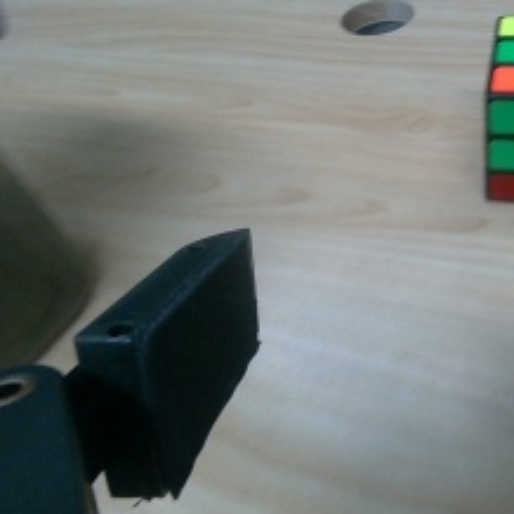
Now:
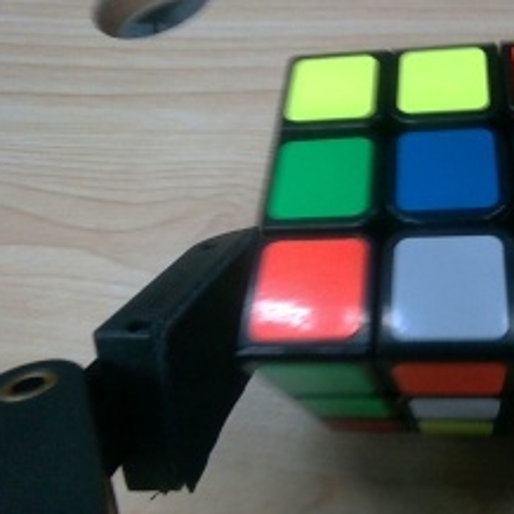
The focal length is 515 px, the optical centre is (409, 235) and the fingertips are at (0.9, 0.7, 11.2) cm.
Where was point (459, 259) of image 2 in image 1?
out of view
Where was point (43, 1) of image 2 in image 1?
[309, 14]
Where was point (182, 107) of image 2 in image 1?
[398, 68]
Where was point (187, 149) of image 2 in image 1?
[402, 87]
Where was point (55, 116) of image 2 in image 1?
[324, 69]
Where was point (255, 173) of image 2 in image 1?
[442, 99]
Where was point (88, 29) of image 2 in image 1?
[338, 29]
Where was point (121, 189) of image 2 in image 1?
[366, 103]
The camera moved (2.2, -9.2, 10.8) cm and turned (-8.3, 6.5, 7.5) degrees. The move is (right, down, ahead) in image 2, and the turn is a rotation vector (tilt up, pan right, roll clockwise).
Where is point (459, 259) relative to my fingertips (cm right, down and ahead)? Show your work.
In image 1: out of view, so can't triangulate
Estimated depth ≈ 6.1 cm
Right of the camera = (x - centre x) · depth / focal length = (459 - 409) · 6.1 / 515 = 0.6 cm
Down from the camera = (y - centre y) · depth / focal length = (259 - 235) · 6.1 / 515 = 0.3 cm
From the fingertips = (right, down, depth) - fingertips = (0.6, 0.3, 6.1) - (0.9, 0.7, 11.2) = (-0.3, -0.4, -5.1) cm
Between the fingers? no
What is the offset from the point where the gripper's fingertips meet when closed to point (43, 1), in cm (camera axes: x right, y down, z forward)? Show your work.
In image 1: (309, 14)
Lens distortion: small
With the camera's turn undone = (309, 14) rotated by (8.3, -6.5, -7.5) degrees = (200, -69)
Shift in x = 200 - 43 = 157 px
Pixels from centre = 200 - 409 = -209 px
Depth = (focal length · move right - pixels from centre · move ahead) / shift = (515 · 2.2 - (-209) · 10.8) / 157 = (1133 - (-2257.2)) / 157 = 3390.2 / 157 = 21.6 cm
Right of the camera ≈ -15.5 cm
Down from the camera ≈ -10.0 cm
From the fingertips = (right, down, depth) - fingertips = (-15.5, -10.0, 21.6) - (0.9, 0.7, 11.2) = (-16.4, -10.7, 10.4) cm
Between the fingers? no
